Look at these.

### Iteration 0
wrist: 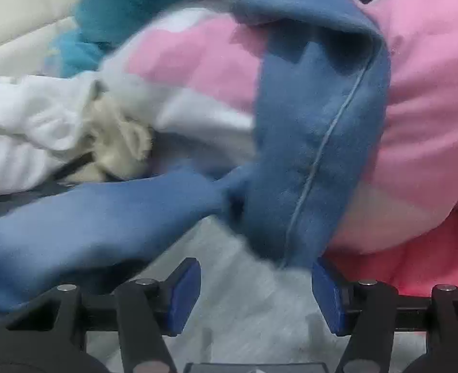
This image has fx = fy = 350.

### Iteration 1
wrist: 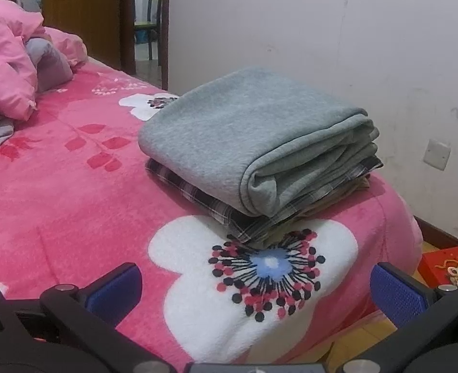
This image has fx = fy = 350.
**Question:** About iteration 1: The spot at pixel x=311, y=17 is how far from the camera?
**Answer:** 1.288 meters

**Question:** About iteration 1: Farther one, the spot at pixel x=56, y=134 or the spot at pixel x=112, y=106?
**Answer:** The spot at pixel x=112, y=106

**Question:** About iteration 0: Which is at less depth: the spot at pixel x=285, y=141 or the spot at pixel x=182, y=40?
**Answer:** The spot at pixel x=285, y=141

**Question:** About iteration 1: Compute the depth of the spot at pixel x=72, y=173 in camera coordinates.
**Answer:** 0.536 meters

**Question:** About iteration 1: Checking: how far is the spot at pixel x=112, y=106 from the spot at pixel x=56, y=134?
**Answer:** 0.168 meters

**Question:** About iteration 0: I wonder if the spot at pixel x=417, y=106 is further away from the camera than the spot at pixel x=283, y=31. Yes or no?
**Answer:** No

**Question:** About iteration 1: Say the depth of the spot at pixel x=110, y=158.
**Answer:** 0.584 meters

